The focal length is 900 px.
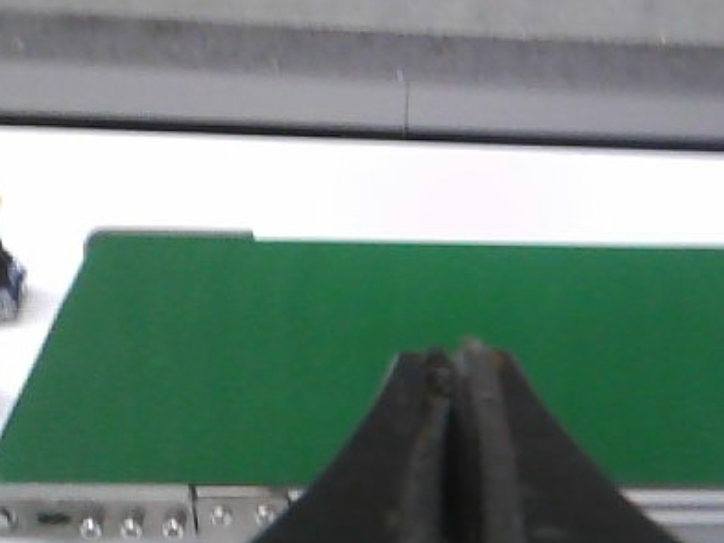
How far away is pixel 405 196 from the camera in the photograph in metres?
0.598

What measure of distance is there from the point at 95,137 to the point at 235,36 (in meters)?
0.129

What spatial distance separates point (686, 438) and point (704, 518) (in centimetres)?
3.0

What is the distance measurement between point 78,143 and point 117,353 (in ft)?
0.964

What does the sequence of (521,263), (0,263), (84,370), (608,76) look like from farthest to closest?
(608,76) > (0,263) > (521,263) > (84,370)

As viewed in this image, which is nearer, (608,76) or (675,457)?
(675,457)

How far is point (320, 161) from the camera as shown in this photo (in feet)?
2.066

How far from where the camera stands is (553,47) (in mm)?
588

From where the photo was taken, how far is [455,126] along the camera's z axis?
25.41 inches

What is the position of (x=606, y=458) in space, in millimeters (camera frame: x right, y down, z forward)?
(94, 72, 348)

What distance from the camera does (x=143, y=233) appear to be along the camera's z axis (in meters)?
0.455

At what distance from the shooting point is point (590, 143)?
650 millimetres

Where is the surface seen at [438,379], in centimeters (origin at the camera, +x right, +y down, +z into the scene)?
(0.9, 1.3, 10.6)

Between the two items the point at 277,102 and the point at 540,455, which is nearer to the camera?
the point at 540,455

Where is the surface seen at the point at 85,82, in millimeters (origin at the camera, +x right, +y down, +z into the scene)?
(-187, -129, 632)

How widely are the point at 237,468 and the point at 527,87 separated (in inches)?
14.62

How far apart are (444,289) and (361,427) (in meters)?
0.331

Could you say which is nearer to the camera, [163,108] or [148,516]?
[148,516]

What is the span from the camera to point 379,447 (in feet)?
0.298

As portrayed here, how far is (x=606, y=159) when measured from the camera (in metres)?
0.637

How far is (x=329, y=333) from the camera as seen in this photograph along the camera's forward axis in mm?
403

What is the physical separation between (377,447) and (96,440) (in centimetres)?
28.8

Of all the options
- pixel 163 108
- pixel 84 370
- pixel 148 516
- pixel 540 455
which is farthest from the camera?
pixel 163 108
